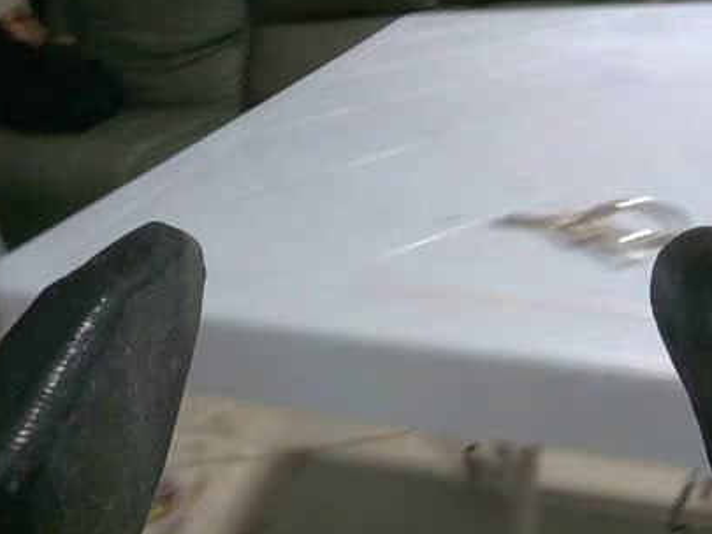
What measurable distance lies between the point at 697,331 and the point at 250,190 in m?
0.326

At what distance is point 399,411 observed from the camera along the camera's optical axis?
25.4cm

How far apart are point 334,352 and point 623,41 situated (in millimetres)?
585

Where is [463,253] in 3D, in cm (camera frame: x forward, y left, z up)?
(30.1, -4.5, 0.6)

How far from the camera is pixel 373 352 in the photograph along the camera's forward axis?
25.1 centimetres

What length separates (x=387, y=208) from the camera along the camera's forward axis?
1.171 feet

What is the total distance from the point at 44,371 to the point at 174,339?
0.091 ft

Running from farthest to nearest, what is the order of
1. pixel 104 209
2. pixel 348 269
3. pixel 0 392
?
pixel 104 209 > pixel 348 269 > pixel 0 392

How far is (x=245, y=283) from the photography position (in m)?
0.291

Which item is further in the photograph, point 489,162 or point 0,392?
point 489,162

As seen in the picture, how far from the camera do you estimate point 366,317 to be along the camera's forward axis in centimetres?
26.0

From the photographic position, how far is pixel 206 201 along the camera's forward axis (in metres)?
0.387

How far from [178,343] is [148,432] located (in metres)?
0.015

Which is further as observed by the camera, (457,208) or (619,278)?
(457,208)

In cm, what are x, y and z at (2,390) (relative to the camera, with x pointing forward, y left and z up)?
(6.2, 3.0, -1.0)

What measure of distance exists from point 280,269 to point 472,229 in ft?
0.290

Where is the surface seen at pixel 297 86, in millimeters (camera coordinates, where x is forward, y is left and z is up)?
(622, 52, 159)

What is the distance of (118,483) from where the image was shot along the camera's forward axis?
0.073m

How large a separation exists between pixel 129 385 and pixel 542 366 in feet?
0.585

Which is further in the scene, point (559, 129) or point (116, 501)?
point (559, 129)

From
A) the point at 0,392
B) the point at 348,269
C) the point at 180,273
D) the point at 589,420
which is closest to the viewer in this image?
the point at 0,392

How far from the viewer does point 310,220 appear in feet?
1.153

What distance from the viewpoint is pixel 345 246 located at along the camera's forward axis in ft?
1.049
